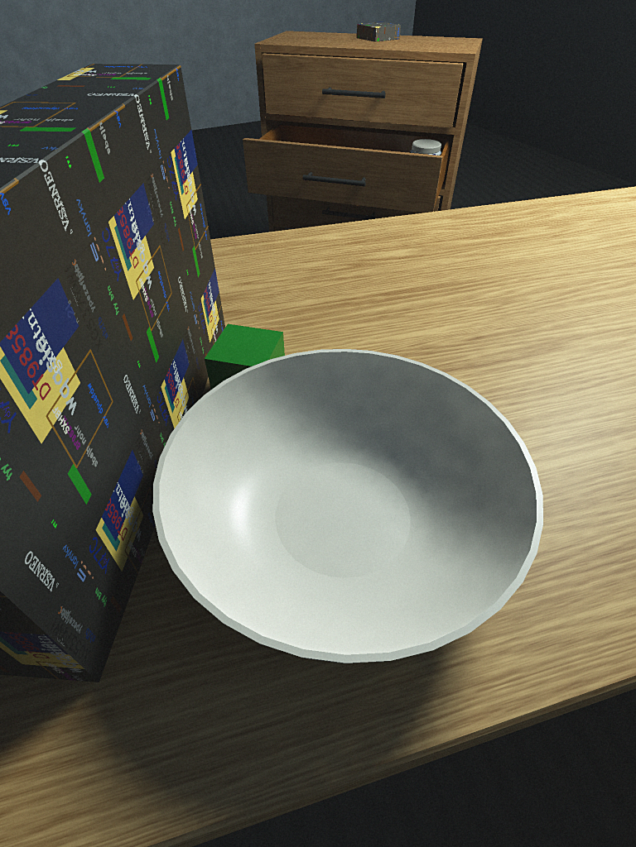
Which one is less deep in the scene, the bowl at <348, 505> or the surface at <230, 174>?
=> the bowl at <348, 505>
How far back from the lens is the surface at <262, 21> (metres)?
=> about 3.030 m
Does the camera see the surface at <471, 466> at a greater distance than the surface at <110, 474>?
=> yes
